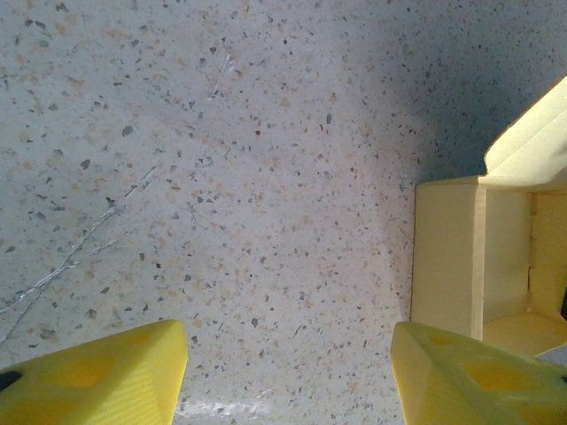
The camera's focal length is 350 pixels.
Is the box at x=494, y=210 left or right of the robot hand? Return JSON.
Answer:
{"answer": "right"}
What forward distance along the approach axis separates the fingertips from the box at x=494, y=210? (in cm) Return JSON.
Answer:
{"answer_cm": 15.7}
